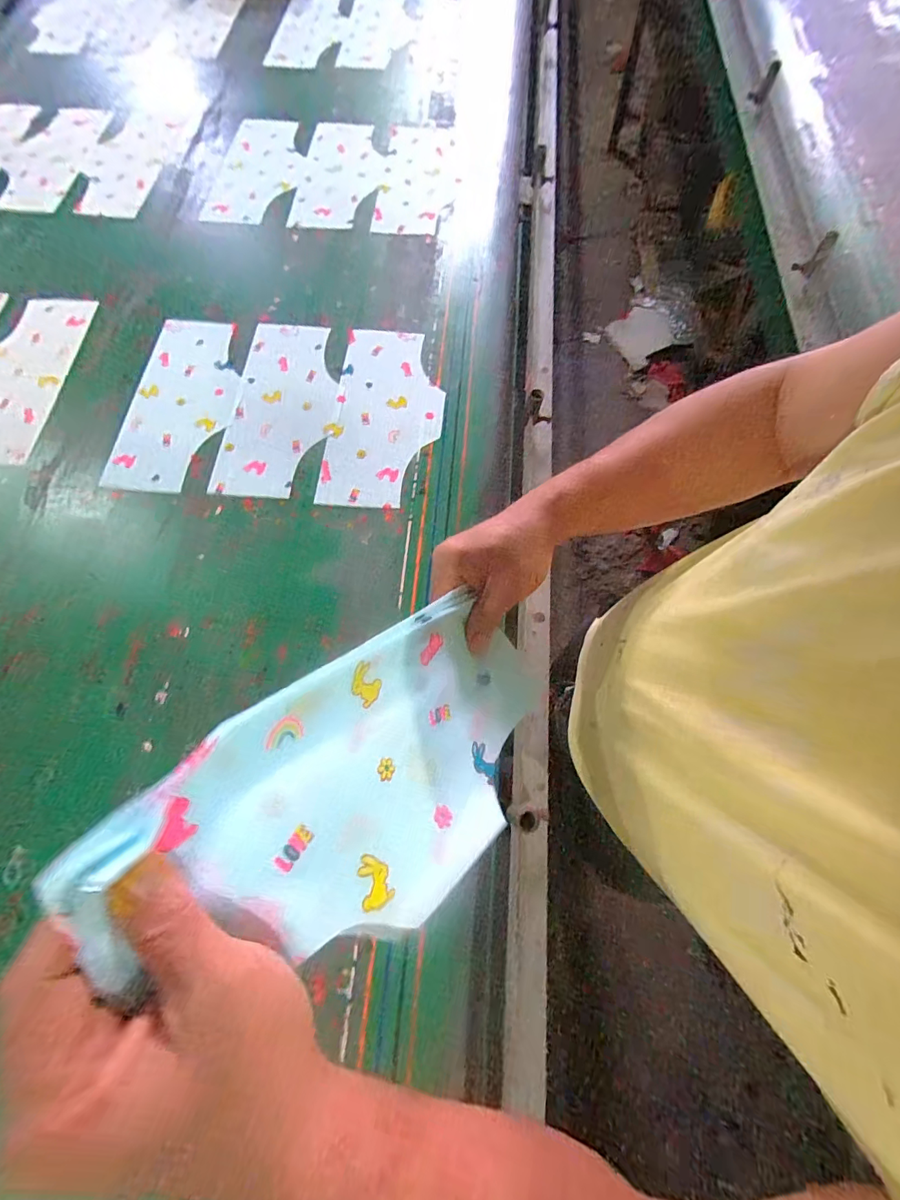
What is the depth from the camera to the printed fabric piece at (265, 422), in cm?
66.7
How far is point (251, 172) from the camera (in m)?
0.850
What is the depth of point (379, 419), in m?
0.655
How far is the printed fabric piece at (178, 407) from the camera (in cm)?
67.4
